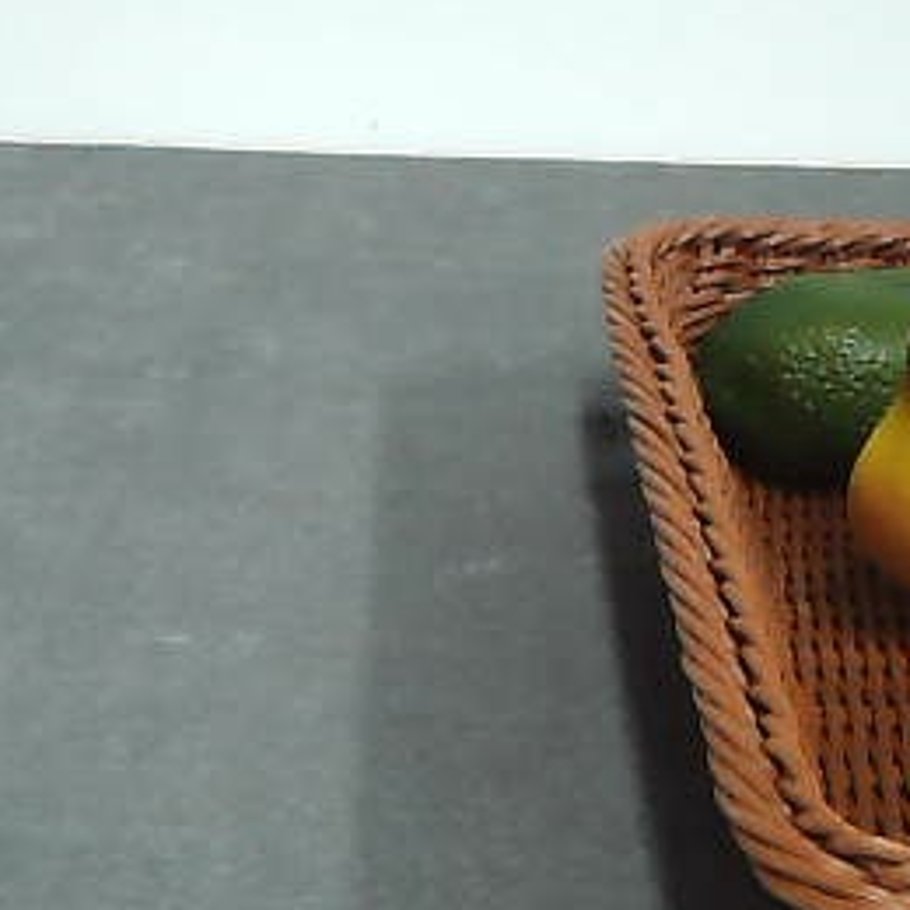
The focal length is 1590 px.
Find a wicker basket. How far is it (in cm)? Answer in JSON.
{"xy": [876, 726], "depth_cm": 33.5}
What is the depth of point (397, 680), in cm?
36.5
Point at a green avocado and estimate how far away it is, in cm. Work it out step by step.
Location: (799, 365)
Edges: (757, 475), (834, 272)
Apparent size = √((834 - 757)² + (475 - 272)²) = 217 px
Physical size ≈ 5.6 cm
Distance = focal length · physical size / apparent size = 1590 · 5.6 / 217 = 41.0 cm
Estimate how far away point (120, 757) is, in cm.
33.9
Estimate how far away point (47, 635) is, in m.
0.378
